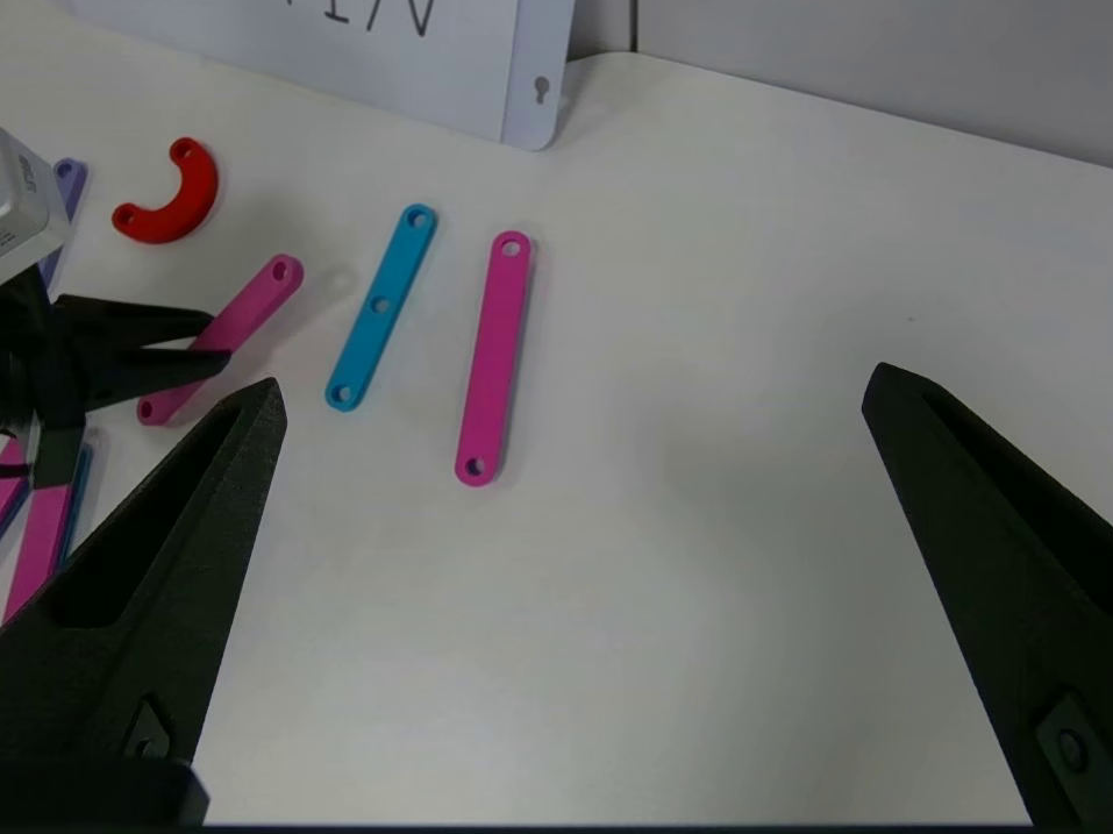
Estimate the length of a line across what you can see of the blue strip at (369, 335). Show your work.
Physical size ≈ 11.9 cm
Edges: (338, 408), (425, 206)
Size in the image = √((425 - 338)² + (408 - 206)²) = 220 px
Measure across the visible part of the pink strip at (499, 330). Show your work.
Physical size ≈ 13.4 cm
Edges: (474, 485), (516, 231)
Size in the image = √((516 - 474)² + (485 - 231)²) = 257 px
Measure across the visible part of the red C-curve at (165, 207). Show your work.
Physical size ≈ 6.4 cm
Edges: (137, 240), (211, 156)
Size in the image = √((211 - 137)² + (240 - 156)²) = 112 px
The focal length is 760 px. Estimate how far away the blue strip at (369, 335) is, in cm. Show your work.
Distance = focal length · physical size / size in the image = 760 · 11.9 / 220 = 41.1 cm
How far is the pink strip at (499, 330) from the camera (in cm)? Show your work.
Distance = focal length · physical size / size in the image = 760 · 13.4 / 257 = 39.6 cm
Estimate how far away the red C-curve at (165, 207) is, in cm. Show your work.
Distance = focal length · physical size / size in the image = 760 · 6.4 / 112 = 43.4 cm
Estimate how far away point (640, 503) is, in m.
0.360
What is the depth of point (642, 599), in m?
0.349
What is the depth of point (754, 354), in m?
0.369
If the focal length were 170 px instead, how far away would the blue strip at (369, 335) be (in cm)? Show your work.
Distance = focal length · physical size / size in the image = 170 · 11.9 / 220 = 9.2 cm
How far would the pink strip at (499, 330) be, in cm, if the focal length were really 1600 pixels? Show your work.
Distance = focal length · physical size / size in the image = 1600 · 13.4 / 257 = 83.4 cm
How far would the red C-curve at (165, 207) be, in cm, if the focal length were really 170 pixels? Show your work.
Distance = focal length · physical size / size in the image = 170 · 6.4 / 112 = 9.7 cm
